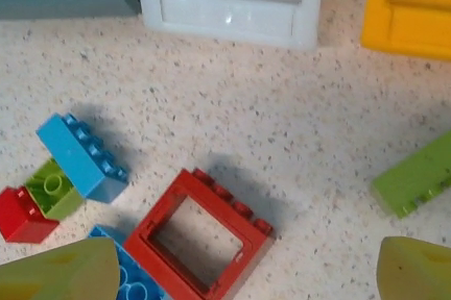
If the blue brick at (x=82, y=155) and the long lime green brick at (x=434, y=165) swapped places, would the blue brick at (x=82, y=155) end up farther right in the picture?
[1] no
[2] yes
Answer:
[2] yes
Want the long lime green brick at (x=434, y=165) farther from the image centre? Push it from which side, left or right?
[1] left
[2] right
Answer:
[1] left
